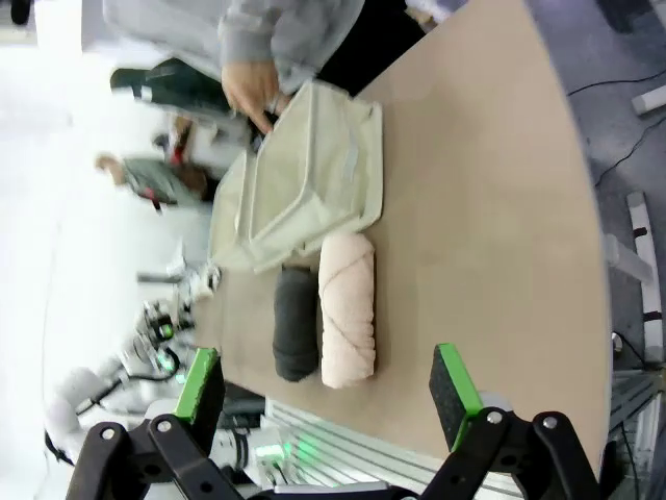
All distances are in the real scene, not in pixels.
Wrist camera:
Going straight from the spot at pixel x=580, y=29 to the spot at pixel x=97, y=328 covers 16.6 feet.
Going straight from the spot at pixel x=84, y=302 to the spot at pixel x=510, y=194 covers 15.8 feet.
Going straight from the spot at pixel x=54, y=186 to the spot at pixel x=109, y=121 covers 4.3 feet.
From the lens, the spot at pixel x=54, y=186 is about 13.3 feet away.
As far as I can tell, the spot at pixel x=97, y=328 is 12.7 feet from the camera.
